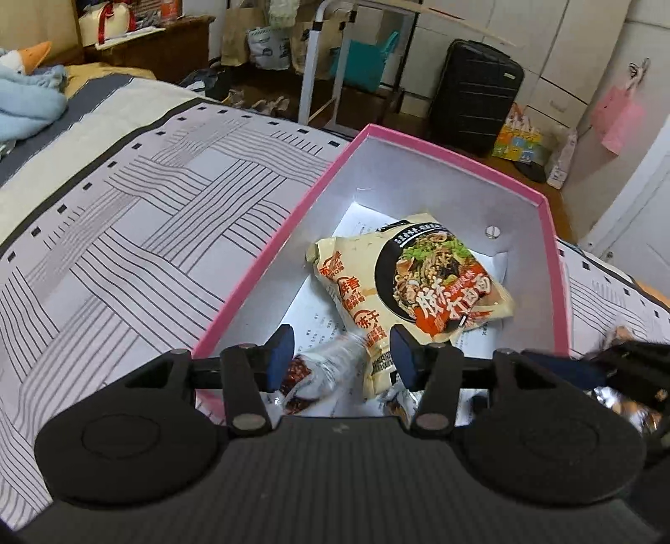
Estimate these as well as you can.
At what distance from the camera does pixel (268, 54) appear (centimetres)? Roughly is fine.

125

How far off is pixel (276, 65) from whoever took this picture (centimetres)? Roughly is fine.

130

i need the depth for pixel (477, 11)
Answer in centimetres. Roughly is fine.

102

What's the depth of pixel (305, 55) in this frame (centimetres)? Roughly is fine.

119

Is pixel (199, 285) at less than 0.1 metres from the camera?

No.

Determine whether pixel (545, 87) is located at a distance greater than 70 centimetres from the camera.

Yes.

